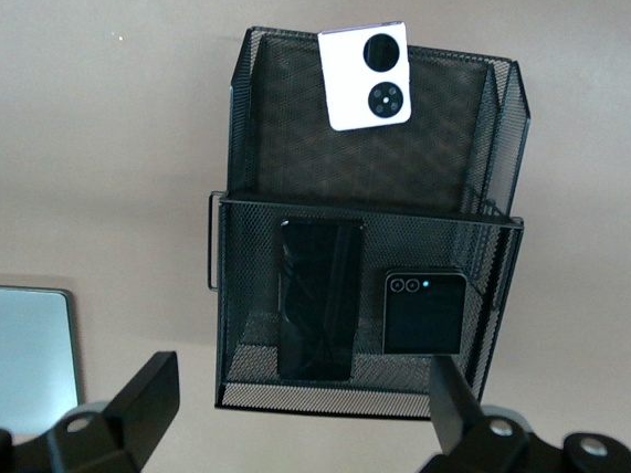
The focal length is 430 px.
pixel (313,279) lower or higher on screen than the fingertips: higher
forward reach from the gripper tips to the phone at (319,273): 199 millimeters
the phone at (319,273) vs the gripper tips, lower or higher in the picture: higher
